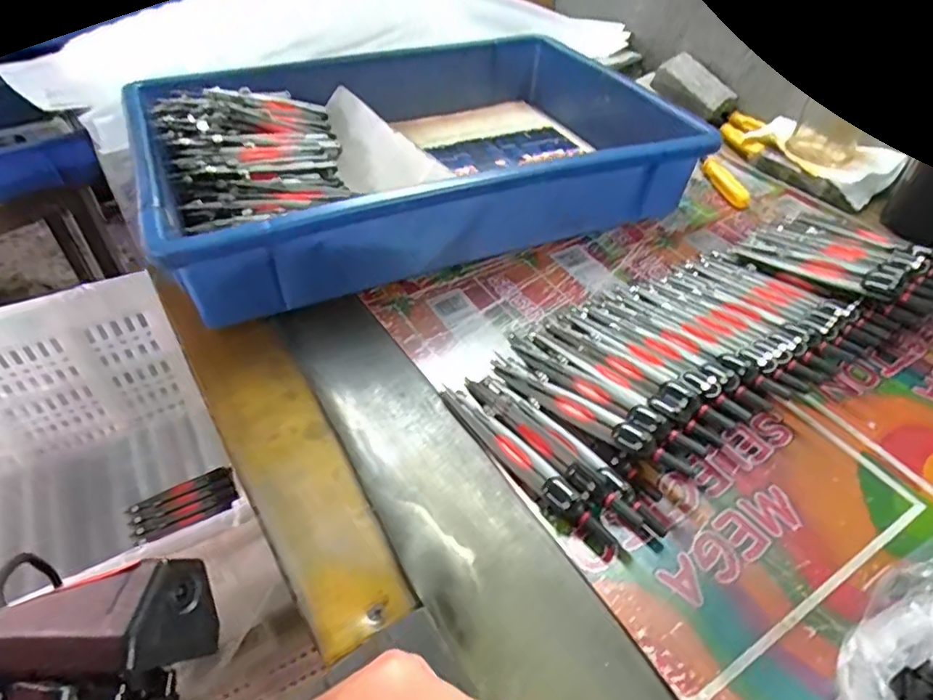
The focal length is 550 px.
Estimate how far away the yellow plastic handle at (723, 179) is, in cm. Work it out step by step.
Edges: (703, 160), (748, 206)
Actual size: about 6.1 cm
Size in the image = sqrt((748 - 703)^2 + (206 - 160)^2) = 64 px
Distance = focal length * actual size / size in the image = 550 * 6.1 / 64 = 52.4 cm
